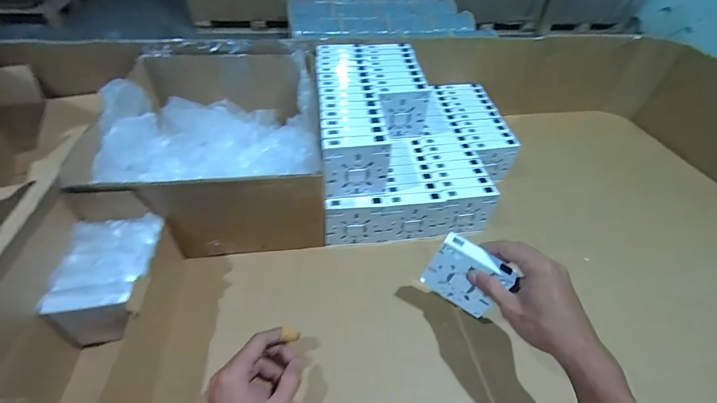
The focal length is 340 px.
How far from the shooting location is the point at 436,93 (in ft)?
2.273

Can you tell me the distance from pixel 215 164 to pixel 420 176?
0.305 m

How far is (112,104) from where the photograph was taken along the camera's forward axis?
0.474 meters

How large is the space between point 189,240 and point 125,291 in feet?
0.392

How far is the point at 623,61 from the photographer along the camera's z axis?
2.468 ft

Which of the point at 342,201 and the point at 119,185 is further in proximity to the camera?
the point at 342,201

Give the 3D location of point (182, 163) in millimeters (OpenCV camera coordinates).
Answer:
(-241, -52, 463)

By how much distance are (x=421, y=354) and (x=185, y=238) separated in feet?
1.133

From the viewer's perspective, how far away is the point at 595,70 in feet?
2.553

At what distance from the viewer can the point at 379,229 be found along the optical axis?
0.508 metres

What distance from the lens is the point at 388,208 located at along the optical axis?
18.91 inches

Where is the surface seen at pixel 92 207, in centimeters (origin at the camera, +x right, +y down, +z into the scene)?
(-32.9, 0.8, 41.8)

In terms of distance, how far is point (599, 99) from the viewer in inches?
31.68

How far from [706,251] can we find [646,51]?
42.8 centimetres

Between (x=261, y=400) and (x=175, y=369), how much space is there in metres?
0.138

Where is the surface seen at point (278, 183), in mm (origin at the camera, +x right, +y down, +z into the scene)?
(-101, -23, 428)

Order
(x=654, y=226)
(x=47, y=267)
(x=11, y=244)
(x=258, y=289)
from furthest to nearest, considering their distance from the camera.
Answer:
1. (x=654, y=226)
2. (x=258, y=289)
3. (x=47, y=267)
4. (x=11, y=244)

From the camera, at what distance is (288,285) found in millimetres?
483

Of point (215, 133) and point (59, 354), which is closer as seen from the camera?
point (59, 354)

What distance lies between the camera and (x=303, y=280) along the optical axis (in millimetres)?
491

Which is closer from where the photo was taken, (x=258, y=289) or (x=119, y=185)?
(x=119, y=185)

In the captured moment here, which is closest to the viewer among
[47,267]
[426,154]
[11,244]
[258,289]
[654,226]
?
[11,244]

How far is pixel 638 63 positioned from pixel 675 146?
224 mm
